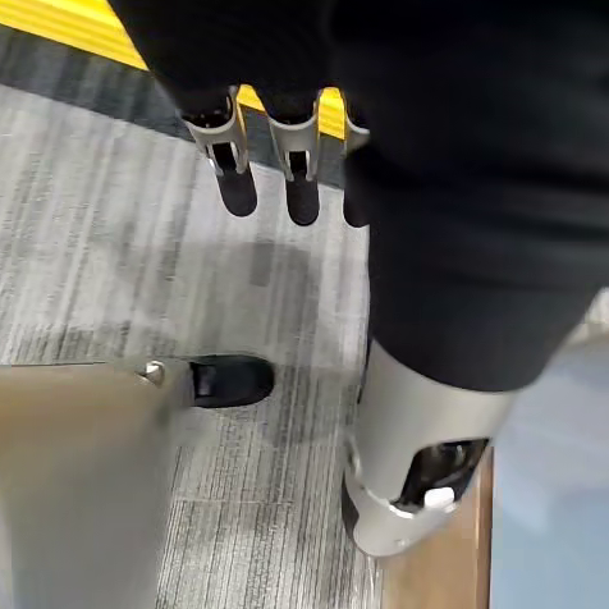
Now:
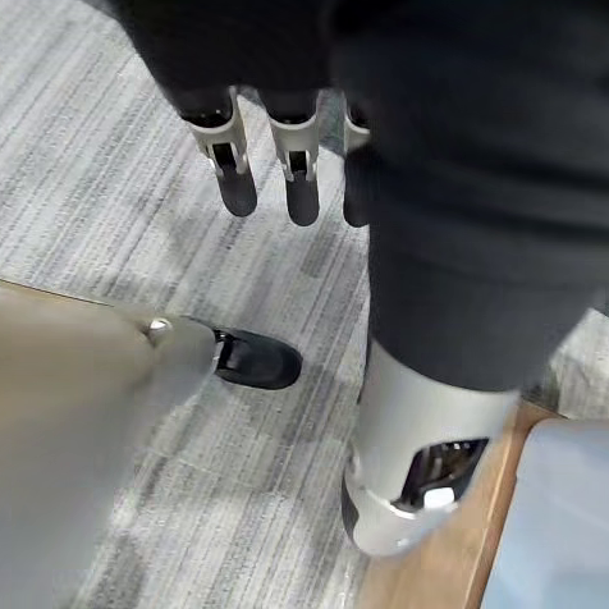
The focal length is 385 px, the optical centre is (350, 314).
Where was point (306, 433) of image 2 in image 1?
[296, 436]
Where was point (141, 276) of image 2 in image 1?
[88, 331]
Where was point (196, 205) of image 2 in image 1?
[125, 246]
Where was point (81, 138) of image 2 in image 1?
out of view
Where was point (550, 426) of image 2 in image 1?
hidden
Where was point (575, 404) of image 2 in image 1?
hidden
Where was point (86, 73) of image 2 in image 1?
out of view
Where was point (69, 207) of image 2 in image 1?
out of view
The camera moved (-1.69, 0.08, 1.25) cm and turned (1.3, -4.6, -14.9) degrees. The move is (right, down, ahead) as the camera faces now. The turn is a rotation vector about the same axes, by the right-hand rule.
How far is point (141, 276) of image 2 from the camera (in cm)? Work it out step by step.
In image 1: (88, 331)
Lens distortion: small
Corrected for the turn = (88, 331) rotated by (-1.3, 4.6, 14.9) degrees = (134, 278)
Parallax in x = 134 − 141 = -7 px, too small to triangulate
Depth by eye ≈ 52.7 cm
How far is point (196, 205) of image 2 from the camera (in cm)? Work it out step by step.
In image 1: (125, 246)
Lens distortion: small
Corrected for the turn = (125, 246) rotated by (-1.3, 4.6, 14.9) degrees = (188, 208)
Parallax in x = 188 − 196 = -8 px, too small to triangulate
Depth by eye ≈ 55.5 cm
